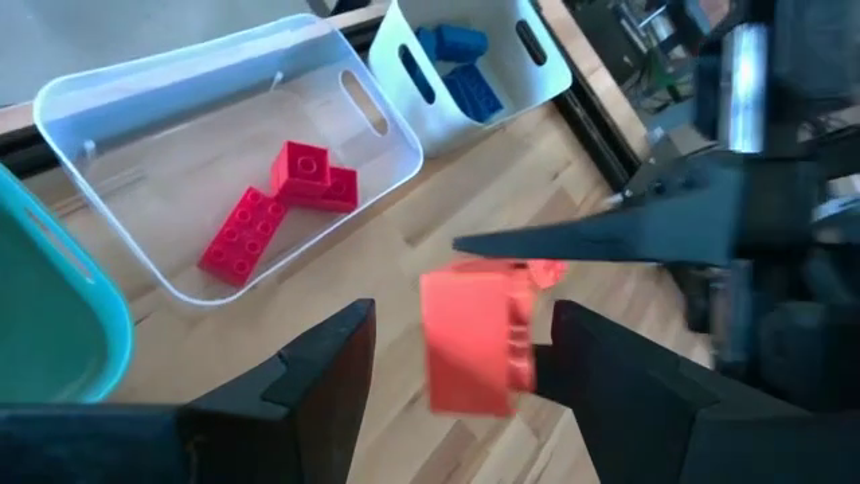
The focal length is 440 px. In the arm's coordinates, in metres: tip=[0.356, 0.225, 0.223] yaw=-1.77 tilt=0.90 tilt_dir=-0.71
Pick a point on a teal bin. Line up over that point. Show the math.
Teal bin: at (67, 328)
Spot straight below the gripper: (473, 322)
Error right in the image ≈ -0.116 m
Error up in the image ≈ 0.027 m
Image right, in the arm's axes = (cos(yaw), sin(yaw)) = (cos(-1.77), sin(-1.77)) = (-0.198, -0.980)
Image up, in the arm's axes = (-sin(yaw), cos(yaw)) = (0.980, -0.198)
Move = error right × image right + error up × image up = -0.116 × (-0.198, -0.980) + 0.027 × (0.980, -0.198) = (0.049, 0.108) m
Goal = tip + move = (0.356, 0.225) + (0.049, 0.108) = (0.405, 0.333) m
Distance to move = √(0.049² + 0.108²) = 0.119 m
Lined up before moving (within 0.02 m)? 0.119 ≥ 0.02, so no
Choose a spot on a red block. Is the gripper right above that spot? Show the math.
Red block: at (237, 246)
Spot straight below the gripper: (473, 322)
Error right in the image ≈ -0.038 m
Error up in the image ≈ 0.087 m
Image right, in the arm's axes = (cos(yaw), sin(yaw)) = (cos(-1.77), sin(-1.77)) = (-0.198, -0.980)
Image up, in the arm's axes = (-sin(yaw), cos(yaw)) = (0.980, -0.198)
Move = error right × image right + error up × image up = -0.038 × (-0.198, -0.980) + 0.087 × (0.980, -0.198) = (0.093, 0.020) m
Goal = tip + move = (0.356, 0.225) + (0.093, 0.020) = (0.449, 0.245) m
Distance to move = √(0.093² + 0.020²) = 0.095 m
Lined up (within 0.02 m)? 0.095 ≥ 0.02, so no
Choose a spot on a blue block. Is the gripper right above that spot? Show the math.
Blue block: at (461, 42)
Spot straight below the gripper: (473, 322)
Error right in the image ≈ 0.137 m, ignoring height (the point only appears left of the landing spot because of the viewpoint)
Error up in the image ≈ 0.352 m
Image right, in the arm's axes = (cos(yaw), sin(yaw)) = (cos(-1.77), sin(-1.77)) = (-0.198, -0.980)
Image up, in the arm's axes = (-sin(yaw), cos(yaw)) = (0.980, -0.198)
Move = error right × image right + error up × image up = 0.137 × (-0.198, -0.980) + 0.352 × (0.980, -0.198) = (0.318, -0.204) m
Goal = tip + move = (0.356, 0.225) + (0.318, -0.204) = (0.674, 0.021) m
Distance to move = √(0.318² + (-0.204)²) = 0.378 m
Lined up (within 0.02 m)? 0.378 ≥ 0.02, so no
